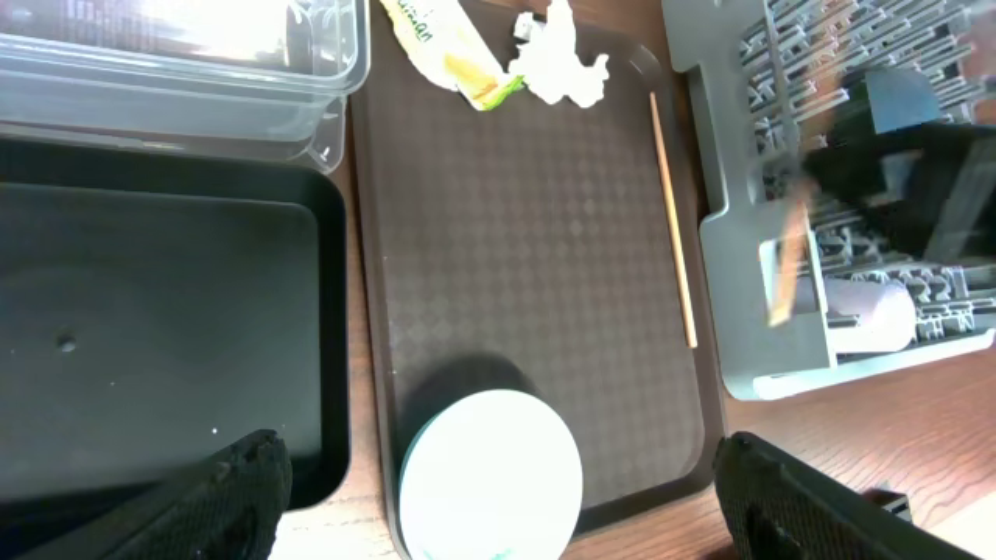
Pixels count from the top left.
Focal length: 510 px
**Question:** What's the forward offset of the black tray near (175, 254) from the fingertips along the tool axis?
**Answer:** 18.8 cm more.

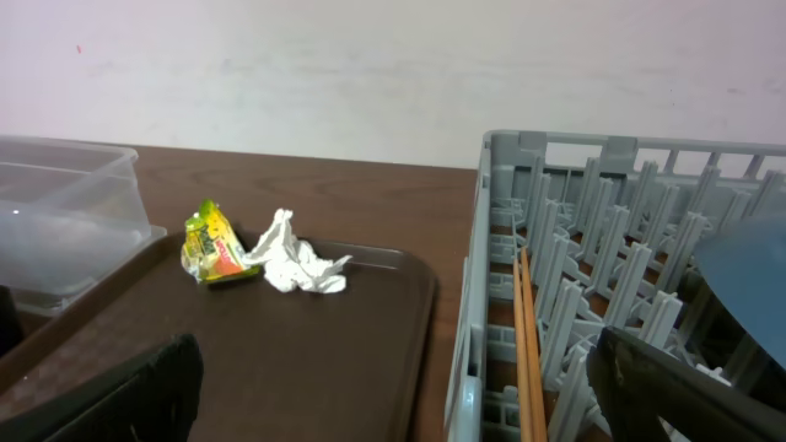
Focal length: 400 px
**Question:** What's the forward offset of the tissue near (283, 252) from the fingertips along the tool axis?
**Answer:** 24.6 cm more.

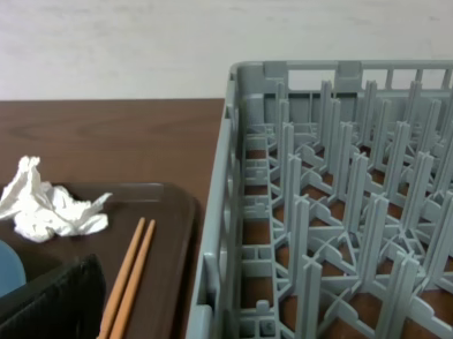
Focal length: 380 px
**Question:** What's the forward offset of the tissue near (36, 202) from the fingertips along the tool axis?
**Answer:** 20.2 cm more.

